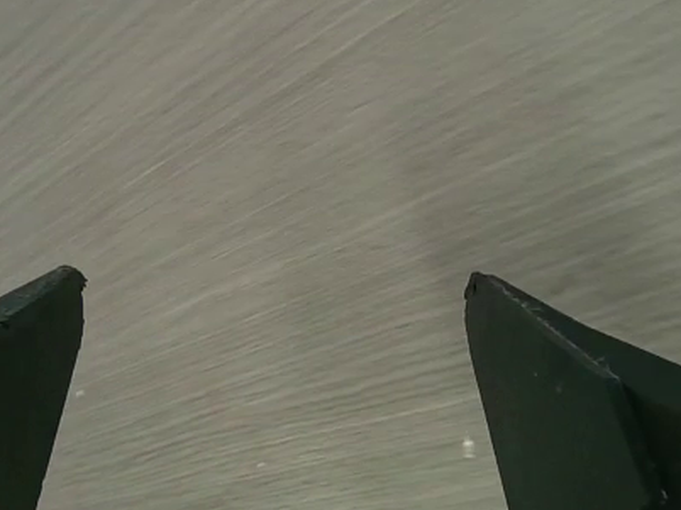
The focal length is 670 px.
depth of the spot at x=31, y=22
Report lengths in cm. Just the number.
44.8
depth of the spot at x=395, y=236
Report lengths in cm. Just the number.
30.2
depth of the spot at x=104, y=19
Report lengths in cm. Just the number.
40.6
